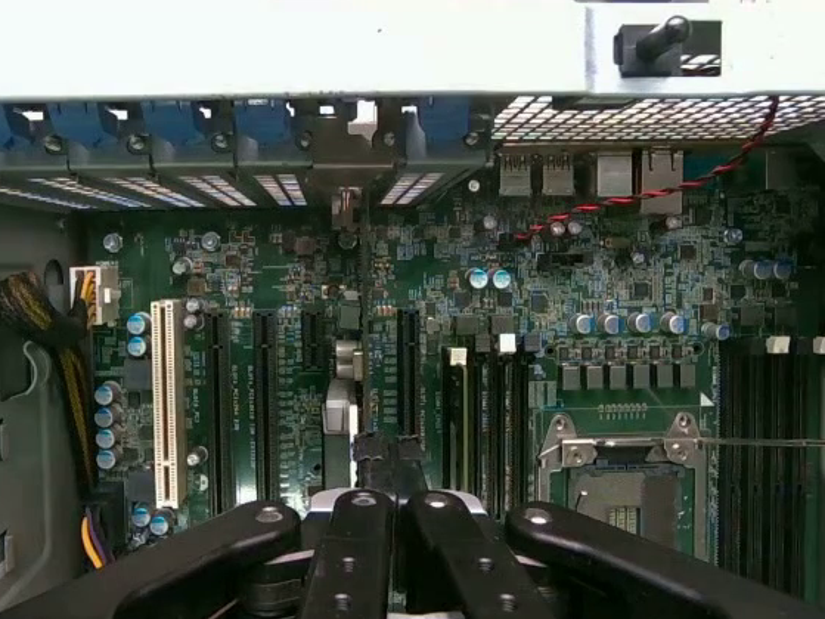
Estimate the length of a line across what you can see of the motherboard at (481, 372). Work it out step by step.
Actual size: about 31.7 cm
Endpoints: (93, 348), (813, 393)
Size in the image = sqrt((813 - 93)^2 + (393 - 348)^2) = 721 px
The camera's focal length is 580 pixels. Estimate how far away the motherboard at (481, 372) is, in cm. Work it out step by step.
Distance = focal length * actual size / size in the image = 580 * 31.7 / 721 = 25.5 cm
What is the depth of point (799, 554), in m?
0.26
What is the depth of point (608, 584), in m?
0.09
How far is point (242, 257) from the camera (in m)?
0.25
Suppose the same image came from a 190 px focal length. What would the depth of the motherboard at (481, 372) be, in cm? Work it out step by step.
Distance = focal length * actual size / size in the image = 190 * 31.7 / 721 = 8.4 cm
